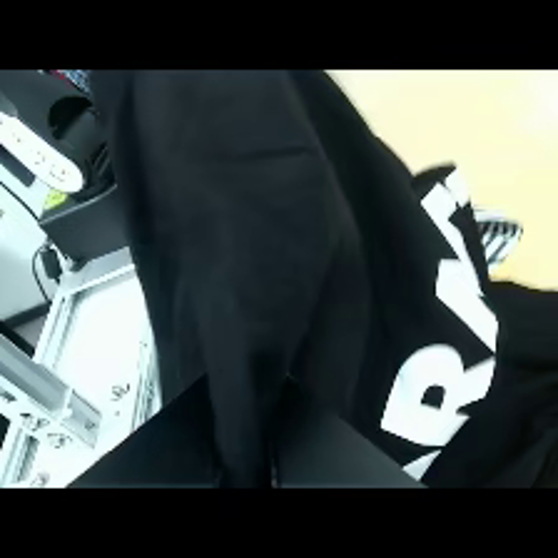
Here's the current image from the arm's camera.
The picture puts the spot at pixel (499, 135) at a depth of 50.9 cm.
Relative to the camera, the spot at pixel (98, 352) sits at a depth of 61.8 cm.
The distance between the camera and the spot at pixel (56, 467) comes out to 51.2 cm.
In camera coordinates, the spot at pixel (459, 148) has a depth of 52.7 cm.
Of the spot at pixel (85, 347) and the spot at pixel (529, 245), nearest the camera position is the spot at pixel (529, 245).
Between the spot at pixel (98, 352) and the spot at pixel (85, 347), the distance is 2.6 cm.
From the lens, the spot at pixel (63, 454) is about 51.5 cm away.
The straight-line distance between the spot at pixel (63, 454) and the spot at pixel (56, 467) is 1.2 cm.
